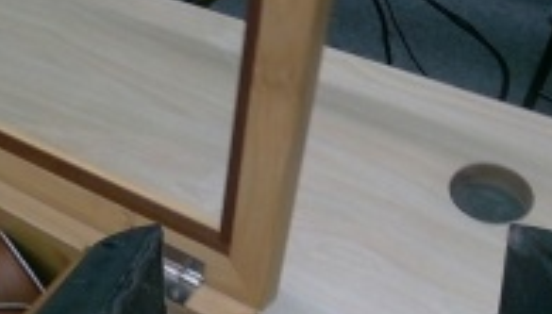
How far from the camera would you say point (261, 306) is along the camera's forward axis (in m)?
0.237

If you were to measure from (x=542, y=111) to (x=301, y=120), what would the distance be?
4.248 ft

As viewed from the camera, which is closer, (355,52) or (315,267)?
(315,267)

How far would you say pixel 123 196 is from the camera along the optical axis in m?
0.260

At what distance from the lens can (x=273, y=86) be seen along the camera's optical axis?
20.1 cm

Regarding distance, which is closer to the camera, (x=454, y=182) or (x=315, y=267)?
(x=315, y=267)

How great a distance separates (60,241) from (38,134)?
50 mm

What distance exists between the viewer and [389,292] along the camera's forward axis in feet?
1.062

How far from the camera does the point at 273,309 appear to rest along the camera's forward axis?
31.9 cm

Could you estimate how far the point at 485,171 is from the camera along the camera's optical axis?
391 mm

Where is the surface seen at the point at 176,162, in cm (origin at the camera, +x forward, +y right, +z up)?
(24.4, -3.9, -0.3)

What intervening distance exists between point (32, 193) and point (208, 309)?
0.106 metres

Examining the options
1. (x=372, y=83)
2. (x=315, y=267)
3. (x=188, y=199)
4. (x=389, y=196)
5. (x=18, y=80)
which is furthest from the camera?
(x=372, y=83)

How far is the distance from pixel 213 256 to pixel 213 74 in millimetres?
70

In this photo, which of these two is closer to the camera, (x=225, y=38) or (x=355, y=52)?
(x=225, y=38)

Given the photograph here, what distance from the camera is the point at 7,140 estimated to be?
288 millimetres

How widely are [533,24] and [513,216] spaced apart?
137.2 centimetres

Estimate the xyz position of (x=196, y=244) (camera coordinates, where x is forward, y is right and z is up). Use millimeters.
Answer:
(243, -31, -35)

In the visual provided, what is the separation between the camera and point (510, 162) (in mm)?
390

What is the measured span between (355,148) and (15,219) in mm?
214

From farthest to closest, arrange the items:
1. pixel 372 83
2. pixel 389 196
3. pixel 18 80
pixel 372 83
pixel 389 196
pixel 18 80

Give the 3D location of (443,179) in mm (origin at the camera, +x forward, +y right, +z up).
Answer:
(382, 104, -15)

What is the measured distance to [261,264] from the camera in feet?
0.752
